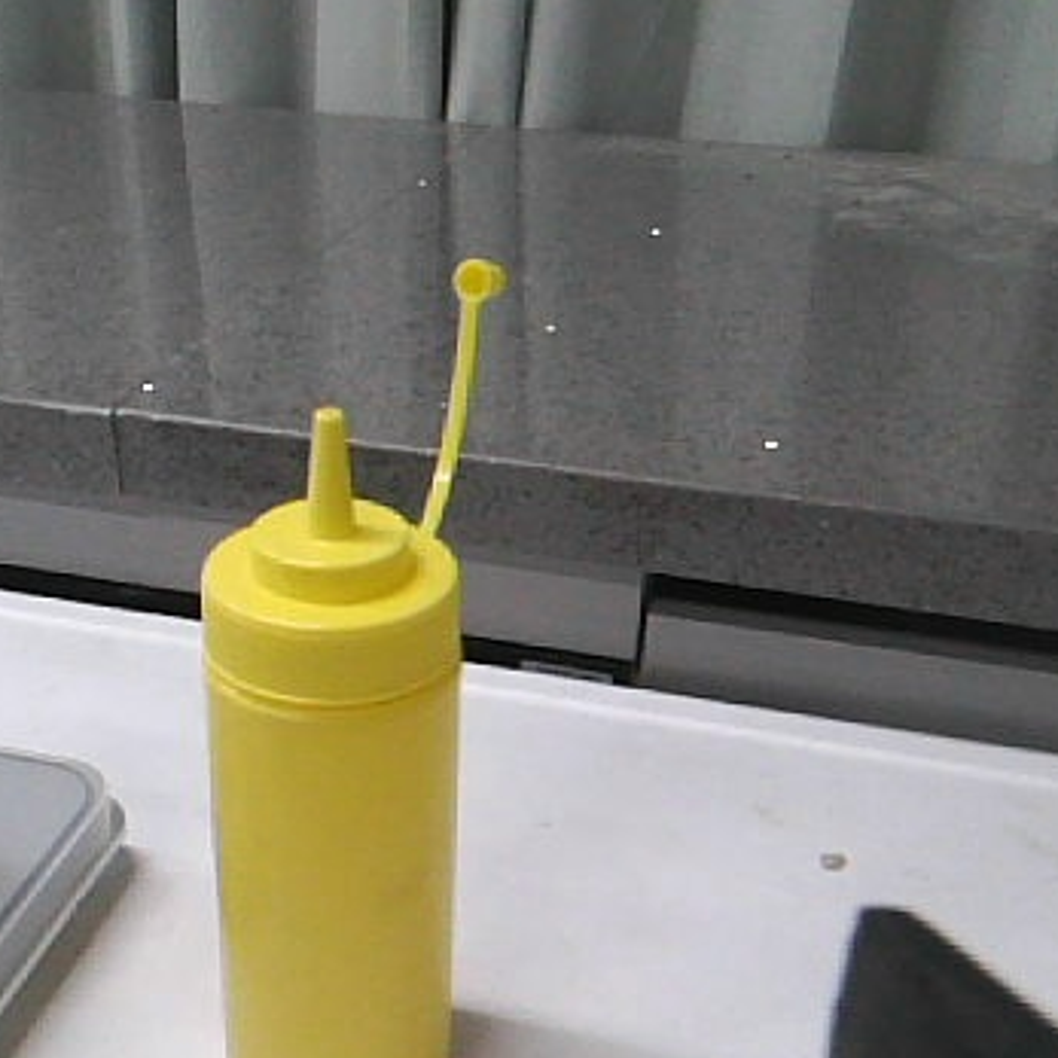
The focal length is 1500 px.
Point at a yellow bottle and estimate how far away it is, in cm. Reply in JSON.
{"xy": [333, 593], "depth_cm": 33.6}
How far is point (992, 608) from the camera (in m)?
0.548
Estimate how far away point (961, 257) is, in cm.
83.2
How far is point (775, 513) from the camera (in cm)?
55.4
